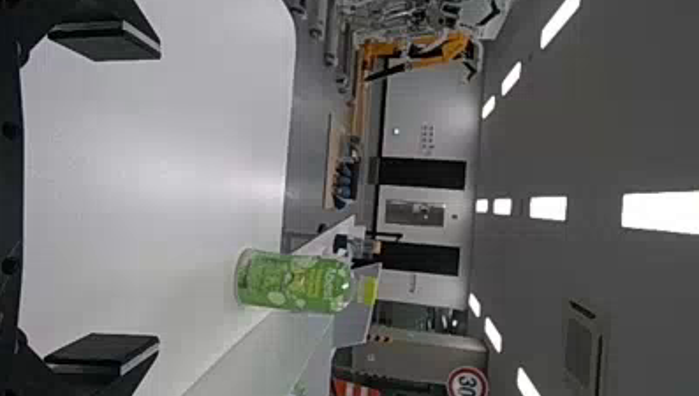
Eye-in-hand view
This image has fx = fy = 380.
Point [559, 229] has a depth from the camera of 4.51 m.
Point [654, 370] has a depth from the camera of 2.65 m.
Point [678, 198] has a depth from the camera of 2.52 m.
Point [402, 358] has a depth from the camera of 7.82 m.
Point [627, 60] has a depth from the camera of 3.39 m.
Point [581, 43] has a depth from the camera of 4.34 m.
